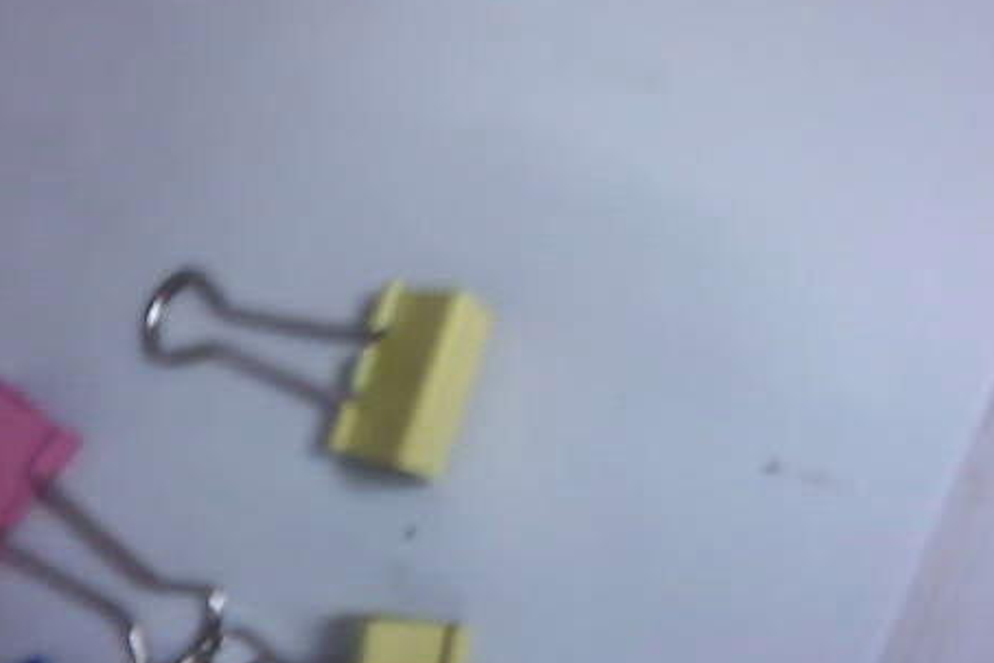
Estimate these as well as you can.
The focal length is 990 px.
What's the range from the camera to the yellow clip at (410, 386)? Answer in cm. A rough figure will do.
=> Approx. 14 cm
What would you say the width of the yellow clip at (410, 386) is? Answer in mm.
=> Approx. 16 mm
